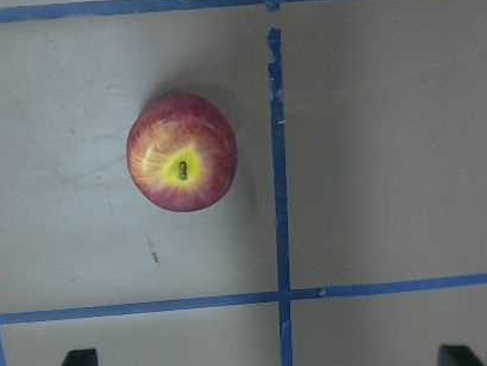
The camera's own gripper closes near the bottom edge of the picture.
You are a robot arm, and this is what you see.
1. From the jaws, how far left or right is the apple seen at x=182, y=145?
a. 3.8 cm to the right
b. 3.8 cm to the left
b. 3.8 cm to the left
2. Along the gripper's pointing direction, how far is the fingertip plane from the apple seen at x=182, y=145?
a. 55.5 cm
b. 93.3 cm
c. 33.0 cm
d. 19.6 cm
d. 19.6 cm
